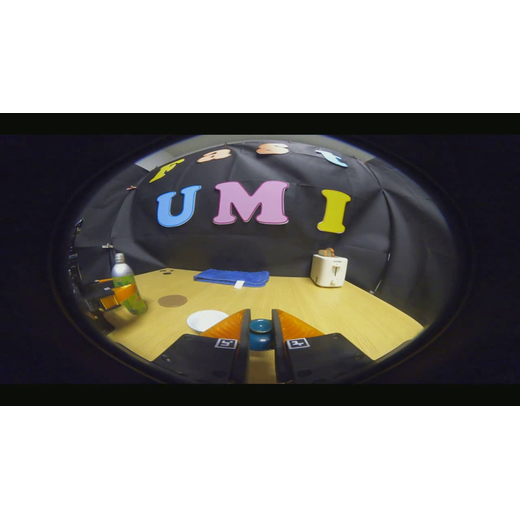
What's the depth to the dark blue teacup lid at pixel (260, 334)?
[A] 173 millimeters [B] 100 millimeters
[B]
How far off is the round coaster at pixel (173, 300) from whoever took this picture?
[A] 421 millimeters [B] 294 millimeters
[B]
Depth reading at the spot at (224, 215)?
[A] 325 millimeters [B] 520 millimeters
[B]
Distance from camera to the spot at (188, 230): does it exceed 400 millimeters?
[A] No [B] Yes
[B]
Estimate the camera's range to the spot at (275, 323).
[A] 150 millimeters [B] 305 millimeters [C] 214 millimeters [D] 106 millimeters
[D]
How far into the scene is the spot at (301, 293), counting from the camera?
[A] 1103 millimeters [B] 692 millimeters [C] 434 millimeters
[C]
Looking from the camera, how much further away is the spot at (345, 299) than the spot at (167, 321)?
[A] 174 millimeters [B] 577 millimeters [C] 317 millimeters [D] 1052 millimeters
[A]
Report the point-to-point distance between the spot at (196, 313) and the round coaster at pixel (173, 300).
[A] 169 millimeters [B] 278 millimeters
[A]
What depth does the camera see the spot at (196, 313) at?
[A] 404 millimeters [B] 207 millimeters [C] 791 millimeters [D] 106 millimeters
[B]
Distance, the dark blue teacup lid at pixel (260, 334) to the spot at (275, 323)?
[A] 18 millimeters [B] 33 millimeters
[A]
